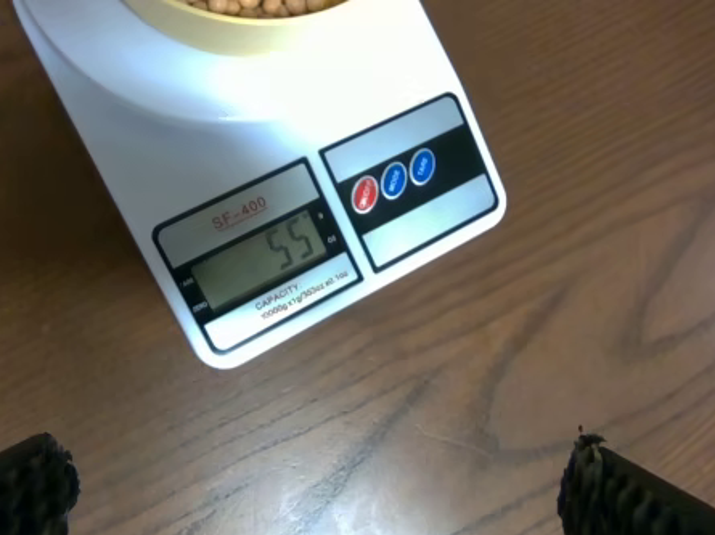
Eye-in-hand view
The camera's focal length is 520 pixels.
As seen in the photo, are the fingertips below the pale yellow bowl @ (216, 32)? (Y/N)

Y.

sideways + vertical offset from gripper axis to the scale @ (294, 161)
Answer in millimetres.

In the gripper's own frame, pointing the fingers straight at the scale @ (294, 161) calls for a shift of 12 millimetres to the left and 27 millimetres up.

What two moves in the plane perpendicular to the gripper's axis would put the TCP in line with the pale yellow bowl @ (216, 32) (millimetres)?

Move 32 millimetres to the left and 73 millimetres up.

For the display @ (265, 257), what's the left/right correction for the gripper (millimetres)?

I'd say 23 millimetres to the left.

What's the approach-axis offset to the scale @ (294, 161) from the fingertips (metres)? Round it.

Close to 0.14 metres.

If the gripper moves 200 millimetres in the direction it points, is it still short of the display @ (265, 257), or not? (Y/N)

N

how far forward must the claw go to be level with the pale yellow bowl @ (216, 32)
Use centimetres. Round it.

It's 10 centimetres.

